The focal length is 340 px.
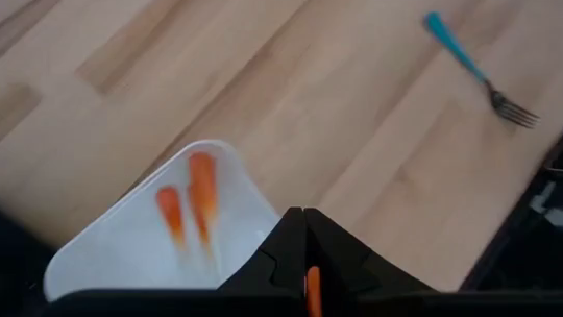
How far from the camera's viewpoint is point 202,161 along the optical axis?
290mm

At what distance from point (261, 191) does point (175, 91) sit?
11.4 cm

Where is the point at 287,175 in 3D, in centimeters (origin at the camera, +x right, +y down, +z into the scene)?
(0.5, 1.6, 31.7)

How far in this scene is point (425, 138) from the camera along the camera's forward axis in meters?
0.366

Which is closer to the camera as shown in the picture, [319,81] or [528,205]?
[319,81]

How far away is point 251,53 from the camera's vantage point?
30.5 centimetres

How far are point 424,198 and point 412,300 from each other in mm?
356

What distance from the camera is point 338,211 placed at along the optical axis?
333mm

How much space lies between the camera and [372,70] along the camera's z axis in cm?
34.5

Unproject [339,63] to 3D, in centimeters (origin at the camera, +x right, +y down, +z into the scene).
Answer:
(5.6, -9.3, 33.3)

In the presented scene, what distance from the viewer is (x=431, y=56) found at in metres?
0.368

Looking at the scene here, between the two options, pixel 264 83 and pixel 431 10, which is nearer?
pixel 264 83

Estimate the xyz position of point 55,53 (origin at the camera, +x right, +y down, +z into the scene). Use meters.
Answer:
(-0.174, -0.081, 0.257)

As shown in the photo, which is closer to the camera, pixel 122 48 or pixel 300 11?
pixel 122 48

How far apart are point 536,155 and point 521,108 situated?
0.068 meters

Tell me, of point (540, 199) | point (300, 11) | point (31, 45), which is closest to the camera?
point (31, 45)

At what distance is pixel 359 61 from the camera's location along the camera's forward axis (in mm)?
340

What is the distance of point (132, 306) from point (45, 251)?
0.267 metres

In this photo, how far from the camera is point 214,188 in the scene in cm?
29.3

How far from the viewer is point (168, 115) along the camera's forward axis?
28.3 centimetres

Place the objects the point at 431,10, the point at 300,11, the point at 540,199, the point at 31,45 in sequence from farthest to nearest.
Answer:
the point at 540,199 > the point at 431,10 > the point at 300,11 > the point at 31,45

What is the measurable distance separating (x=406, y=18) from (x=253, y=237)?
0.895ft

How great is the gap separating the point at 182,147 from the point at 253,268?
23.7 centimetres
